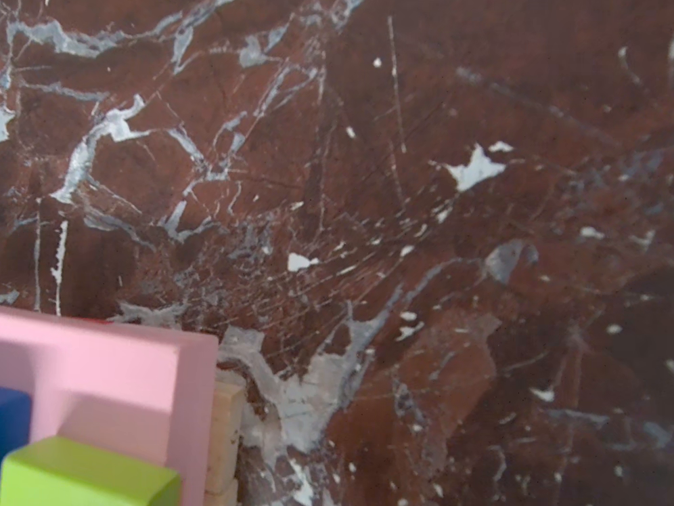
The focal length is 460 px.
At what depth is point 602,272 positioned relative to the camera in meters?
0.128

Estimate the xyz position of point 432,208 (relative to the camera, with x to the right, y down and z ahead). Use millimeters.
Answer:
(23, -11, 131)

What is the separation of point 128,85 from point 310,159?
0.212ft

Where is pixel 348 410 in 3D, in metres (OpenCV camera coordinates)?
(0.002, 0.040, 0.127)

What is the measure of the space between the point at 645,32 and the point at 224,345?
0.127 metres

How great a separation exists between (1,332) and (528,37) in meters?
0.145

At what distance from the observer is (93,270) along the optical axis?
5.32 inches

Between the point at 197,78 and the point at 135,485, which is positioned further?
the point at 197,78

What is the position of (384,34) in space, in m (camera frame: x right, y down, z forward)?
(0.011, -0.056, 0.136)

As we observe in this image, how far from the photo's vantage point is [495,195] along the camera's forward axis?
0.131m

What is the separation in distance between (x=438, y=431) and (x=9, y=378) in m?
0.106

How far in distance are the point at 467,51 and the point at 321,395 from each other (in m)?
0.094

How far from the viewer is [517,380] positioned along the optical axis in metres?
0.126

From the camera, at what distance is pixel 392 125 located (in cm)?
13.4

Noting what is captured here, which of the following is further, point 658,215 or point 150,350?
point 658,215

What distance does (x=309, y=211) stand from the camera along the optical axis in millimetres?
133

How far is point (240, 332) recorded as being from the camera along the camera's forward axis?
0.429ft

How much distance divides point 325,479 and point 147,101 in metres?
0.119

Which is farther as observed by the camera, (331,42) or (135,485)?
(331,42)

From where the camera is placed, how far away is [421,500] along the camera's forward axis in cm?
12.4

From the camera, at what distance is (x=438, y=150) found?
0.133 meters
